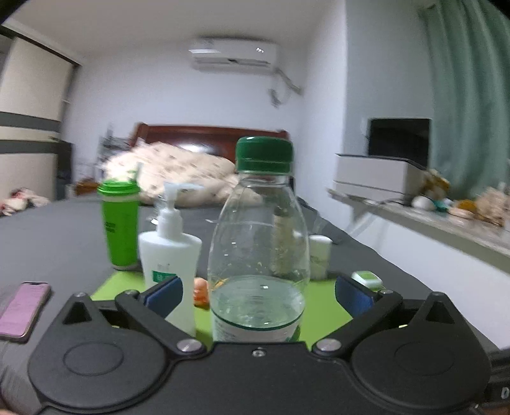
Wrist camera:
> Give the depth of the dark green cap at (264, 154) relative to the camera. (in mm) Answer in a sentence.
From where the picture was taken, the dark green cap at (264, 154) is about 112 millimetres away.
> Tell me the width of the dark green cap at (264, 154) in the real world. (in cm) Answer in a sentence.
In reality, the dark green cap at (264, 154) is 1.8 centimetres wide.
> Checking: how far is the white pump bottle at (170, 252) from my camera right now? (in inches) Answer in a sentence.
Looking through the camera, the white pump bottle at (170, 252) is about 8.4 inches away.
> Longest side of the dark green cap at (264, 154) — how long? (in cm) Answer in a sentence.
At full length, the dark green cap at (264, 154) measures close to 3.0 centimetres.
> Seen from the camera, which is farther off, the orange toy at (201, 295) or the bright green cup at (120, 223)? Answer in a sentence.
Seen from the camera, of the orange toy at (201, 295) and the bright green cup at (120, 223) the further one is the bright green cup.
